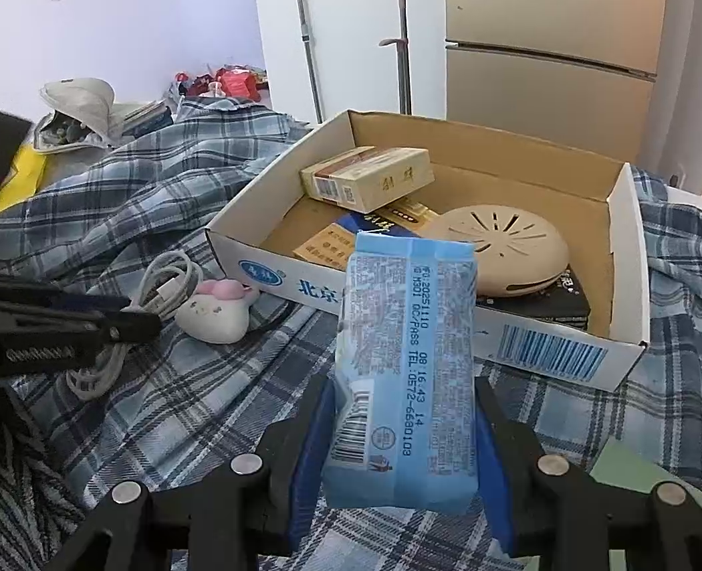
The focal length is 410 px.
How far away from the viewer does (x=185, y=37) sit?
8.106 feet

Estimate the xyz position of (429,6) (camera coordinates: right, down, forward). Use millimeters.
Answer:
(256, -1002, 1210)

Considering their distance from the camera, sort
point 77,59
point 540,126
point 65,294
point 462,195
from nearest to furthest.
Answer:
point 65,294 < point 462,195 < point 540,126 < point 77,59

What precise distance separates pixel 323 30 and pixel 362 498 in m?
1.732

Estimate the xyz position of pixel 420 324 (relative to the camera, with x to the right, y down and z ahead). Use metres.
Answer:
(0.019, 0.011, 0.112)

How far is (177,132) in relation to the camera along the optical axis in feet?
1.265

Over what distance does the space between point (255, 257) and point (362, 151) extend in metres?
0.122

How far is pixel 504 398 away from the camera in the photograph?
0.181 meters

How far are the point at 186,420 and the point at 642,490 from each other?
0.208 m

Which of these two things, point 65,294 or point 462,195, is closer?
point 65,294

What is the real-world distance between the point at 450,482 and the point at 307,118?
73.43 inches

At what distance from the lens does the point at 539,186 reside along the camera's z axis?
11.68 inches

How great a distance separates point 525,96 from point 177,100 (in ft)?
8.169

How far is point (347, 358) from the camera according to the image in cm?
11.1

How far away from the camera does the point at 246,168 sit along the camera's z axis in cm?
37.1

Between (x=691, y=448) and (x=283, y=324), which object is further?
(x=283, y=324)

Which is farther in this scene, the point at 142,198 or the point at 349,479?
the point at 142,198

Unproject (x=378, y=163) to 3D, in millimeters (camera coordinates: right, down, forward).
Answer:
(16, -75, 246)

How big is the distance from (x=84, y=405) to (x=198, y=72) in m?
3.209

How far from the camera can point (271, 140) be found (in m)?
0.413

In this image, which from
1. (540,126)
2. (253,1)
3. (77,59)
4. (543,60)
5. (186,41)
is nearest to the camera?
(543,60)

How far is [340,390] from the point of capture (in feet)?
0.351

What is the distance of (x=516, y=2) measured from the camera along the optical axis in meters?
0.711
